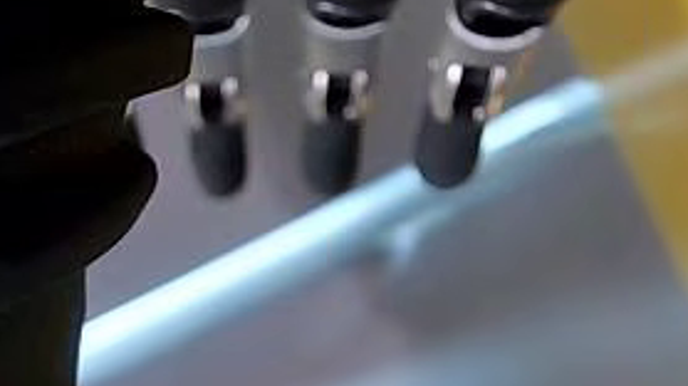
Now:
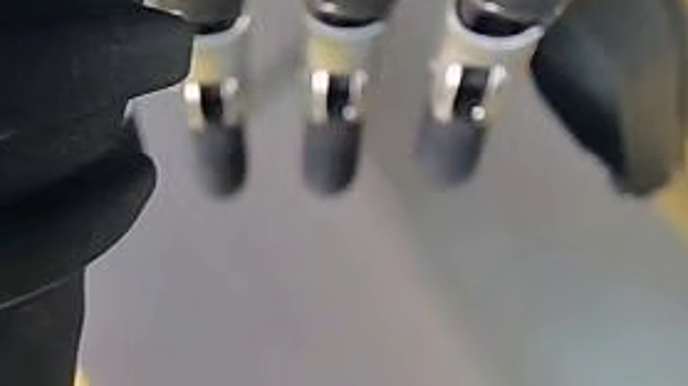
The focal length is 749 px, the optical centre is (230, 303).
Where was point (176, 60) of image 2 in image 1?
on the gripper
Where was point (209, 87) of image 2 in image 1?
on the gripper
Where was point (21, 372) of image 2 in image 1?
on the gripper
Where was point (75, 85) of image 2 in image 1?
on the gripper
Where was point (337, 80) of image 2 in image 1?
on the gripper
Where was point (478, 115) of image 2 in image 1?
on the gripper
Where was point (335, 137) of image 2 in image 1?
on the gripper
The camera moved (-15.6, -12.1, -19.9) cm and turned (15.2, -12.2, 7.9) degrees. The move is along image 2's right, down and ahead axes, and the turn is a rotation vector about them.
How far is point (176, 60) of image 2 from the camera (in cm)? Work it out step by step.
Match in image 1: it moves with the camera, so can't triangulate
Estimated depth ≈ 7.4 cm
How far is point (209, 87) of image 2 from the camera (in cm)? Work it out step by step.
Match in image 1: it moves with the camera, so can't triangulate
Estimated depth ≈ 15.4 cm
